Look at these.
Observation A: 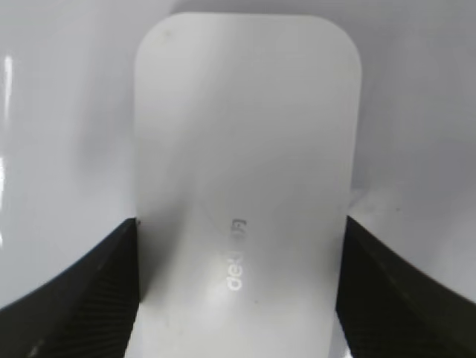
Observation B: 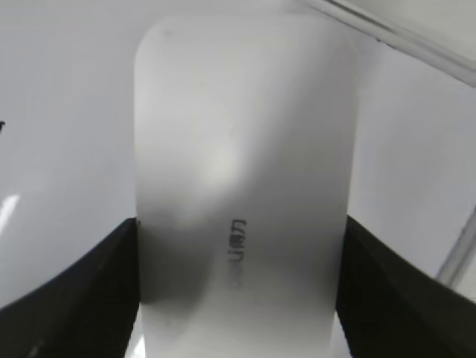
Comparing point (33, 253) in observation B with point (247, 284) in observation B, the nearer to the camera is point (247, 284) in observation B.
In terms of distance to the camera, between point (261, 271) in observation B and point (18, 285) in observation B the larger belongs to point (18, 285) in observation B.
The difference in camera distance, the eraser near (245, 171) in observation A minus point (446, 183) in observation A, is -2.6 centimetres.
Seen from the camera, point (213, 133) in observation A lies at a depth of 10.3 centimetres.
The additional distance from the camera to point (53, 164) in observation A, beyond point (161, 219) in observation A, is 2.5 centimetres.
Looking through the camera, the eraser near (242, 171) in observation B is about 10.5 centimetres away.
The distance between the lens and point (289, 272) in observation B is 11.1 centimetres.
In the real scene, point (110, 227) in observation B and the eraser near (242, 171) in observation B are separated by 26.0 centimetres, point to point.
